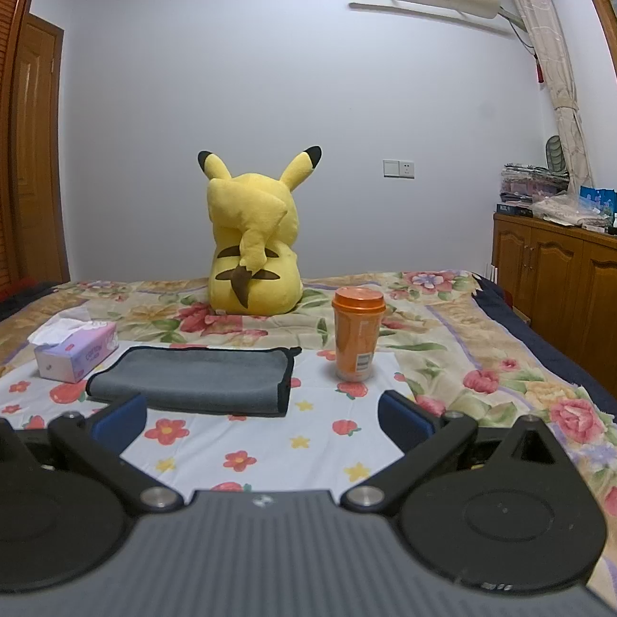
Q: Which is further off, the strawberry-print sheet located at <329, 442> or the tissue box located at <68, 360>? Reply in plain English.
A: Of the strawberry-print sheet located at <329, 442> and the tissue box located at <68, 360>, the more remote from the camera is the tissue box.
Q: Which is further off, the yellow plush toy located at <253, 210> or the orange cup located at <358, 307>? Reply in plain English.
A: Of the yellow plush toy located at <253, 210> and the orange cup located at <358, 307>, the more remote from the camera is the yellow plush toy.
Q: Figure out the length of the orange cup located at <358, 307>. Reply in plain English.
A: Measured end to end, the orange cup located at <358, 307> is approximately 14.5cm.
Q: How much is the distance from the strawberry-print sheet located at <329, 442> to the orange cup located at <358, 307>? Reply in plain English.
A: A straight line from the strawberry-print sheet located at <329, 442> to the orange cup located at <358, 307> would be 19.6cm long.
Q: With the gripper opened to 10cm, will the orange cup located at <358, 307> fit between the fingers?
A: yes
